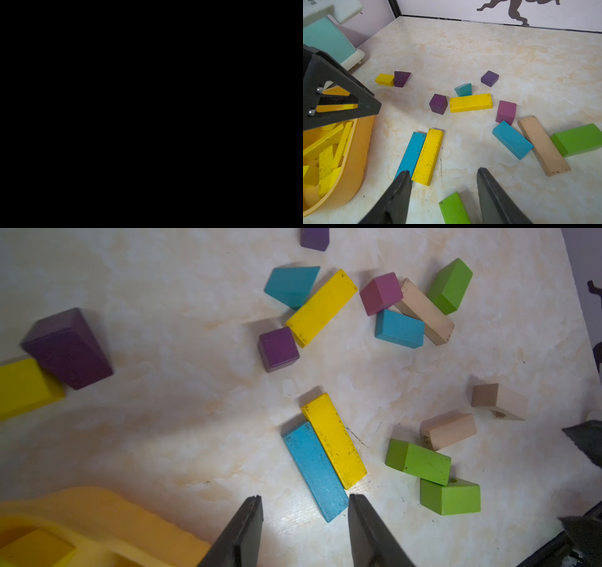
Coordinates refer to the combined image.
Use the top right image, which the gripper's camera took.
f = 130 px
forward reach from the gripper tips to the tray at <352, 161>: 0.091 meters
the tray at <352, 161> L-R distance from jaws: 0.154 meters left
